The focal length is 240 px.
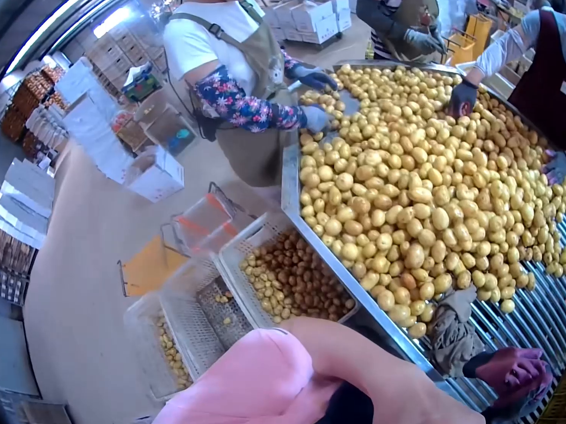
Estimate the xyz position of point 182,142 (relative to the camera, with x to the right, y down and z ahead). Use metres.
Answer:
(-0.995, -0.674, 2.080)

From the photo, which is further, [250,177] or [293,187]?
[250,177]

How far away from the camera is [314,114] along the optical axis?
2.277 ft

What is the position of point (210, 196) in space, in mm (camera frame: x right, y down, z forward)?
(-304, -63, 947)

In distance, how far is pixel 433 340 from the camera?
395 millimetres

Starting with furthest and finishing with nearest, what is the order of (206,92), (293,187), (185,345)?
(185,345), (293,187), (206,92)

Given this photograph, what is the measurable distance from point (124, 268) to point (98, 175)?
181.6 cm

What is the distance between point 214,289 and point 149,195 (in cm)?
132.0

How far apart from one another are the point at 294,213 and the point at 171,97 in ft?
6.882

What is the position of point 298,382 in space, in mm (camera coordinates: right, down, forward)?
(15, 192, 212)

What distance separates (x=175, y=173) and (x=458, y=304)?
2097mm

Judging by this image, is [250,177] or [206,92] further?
[250,177]

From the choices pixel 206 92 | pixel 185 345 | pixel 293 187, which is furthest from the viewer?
pixel 185 345

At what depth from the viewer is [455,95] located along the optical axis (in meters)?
0.532

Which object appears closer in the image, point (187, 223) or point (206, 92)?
point (206, 92)

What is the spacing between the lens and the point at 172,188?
1.983 m

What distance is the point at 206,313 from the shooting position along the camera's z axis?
1.126 meters

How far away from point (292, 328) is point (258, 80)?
24.09 inches

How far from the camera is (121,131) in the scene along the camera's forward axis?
1.886m

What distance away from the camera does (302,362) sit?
22.4 centimetres

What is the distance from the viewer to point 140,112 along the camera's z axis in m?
1.839

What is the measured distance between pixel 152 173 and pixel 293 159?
1.502 m

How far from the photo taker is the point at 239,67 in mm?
549
